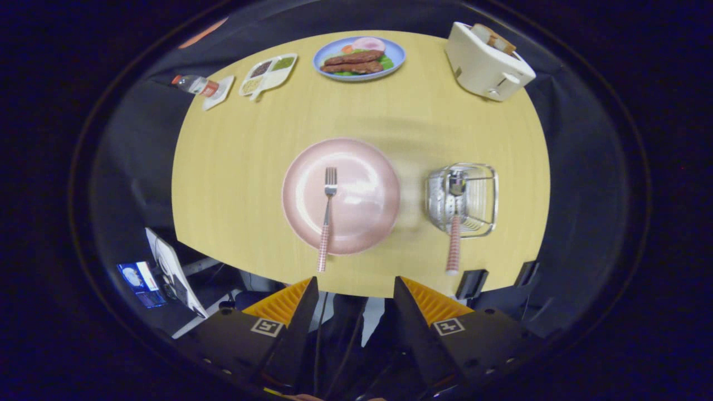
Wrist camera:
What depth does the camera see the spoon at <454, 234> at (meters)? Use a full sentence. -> The spoon at <454, 234> appears at a camera distance of 0.178 m.
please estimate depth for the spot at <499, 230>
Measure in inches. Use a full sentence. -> Relative to the camera, the spot at <499, 230> sits at a depth of 10.7 in.
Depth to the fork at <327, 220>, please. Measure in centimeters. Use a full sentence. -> The fork at <327, 220> lies at roughly 28.7 cm from the camera.
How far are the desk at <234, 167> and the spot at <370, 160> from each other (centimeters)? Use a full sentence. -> The desk at <234, 167> and the spot at <370, 160> are 29.3 cm apart.
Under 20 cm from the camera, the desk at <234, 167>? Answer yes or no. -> no
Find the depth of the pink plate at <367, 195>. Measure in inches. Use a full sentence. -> Along the camera's viewing axis, the pink plate at <367, 195> is 11.4 in out.
